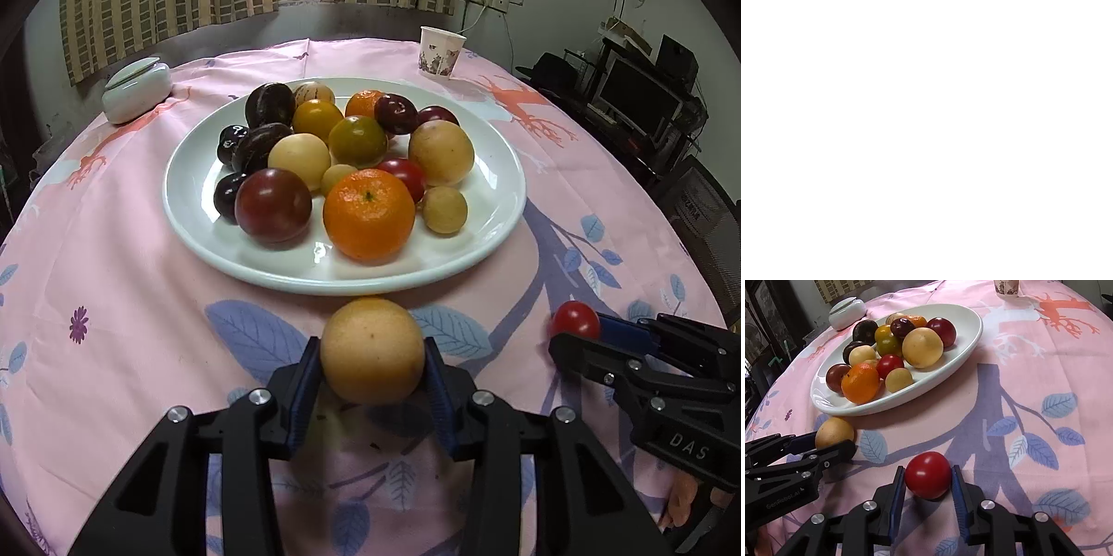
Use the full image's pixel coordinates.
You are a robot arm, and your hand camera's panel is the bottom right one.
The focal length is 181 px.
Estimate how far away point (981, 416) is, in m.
0.148
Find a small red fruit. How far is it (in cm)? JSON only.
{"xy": [928, 475], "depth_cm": 10.9}
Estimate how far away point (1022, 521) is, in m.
0.069
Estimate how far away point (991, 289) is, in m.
0.349
